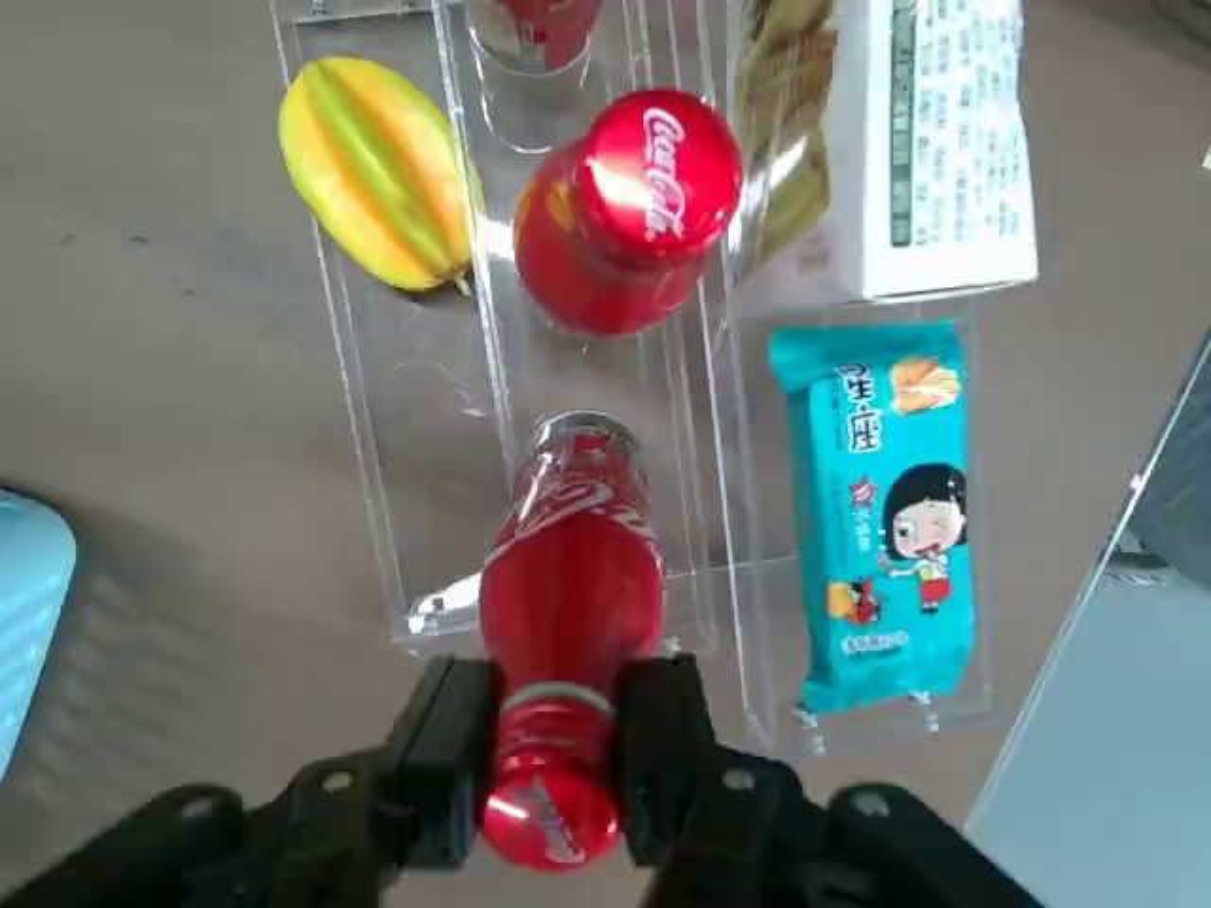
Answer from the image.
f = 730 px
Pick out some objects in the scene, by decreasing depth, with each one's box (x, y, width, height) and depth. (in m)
1. clear plastic tray: [710, 289, 285, 471]; 0.396 m
2. clear plastic box: [274, 0, 718, 759]; 0.377 m
3. clear plastic tray: [274, 0, 443, 651]; 0.377 m
4. light blue plastic object: [0, 490, 76, 289]; 0.332 m
5. blue snack packet: [770, 322, 204, 391]; 0.211 m
6. white snack box: [728, 0, 311, 312]; 0.136 m
7. clear plastic box: [706, 0, 331, 759]; 0.136 m

